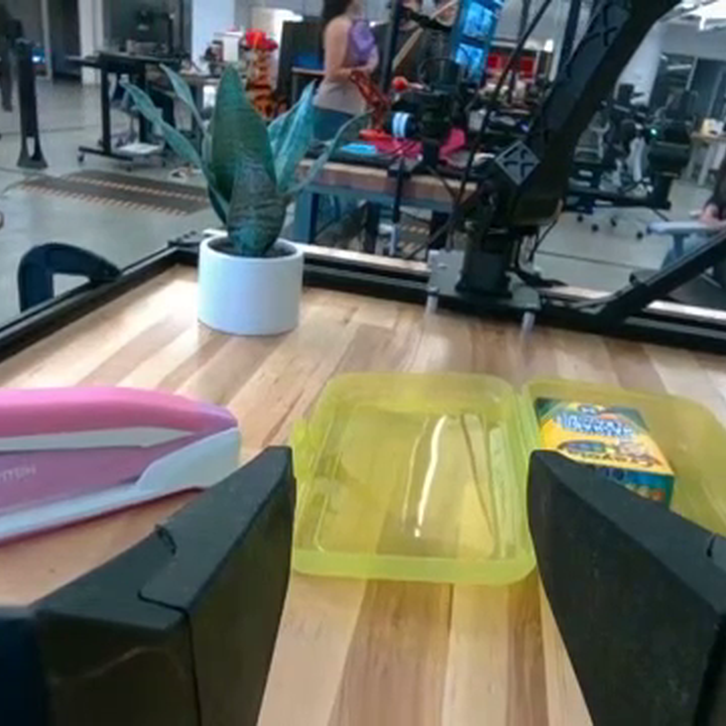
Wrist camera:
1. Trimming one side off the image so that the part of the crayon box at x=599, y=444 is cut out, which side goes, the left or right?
Right
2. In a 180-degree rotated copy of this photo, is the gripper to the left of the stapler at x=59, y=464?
Yes
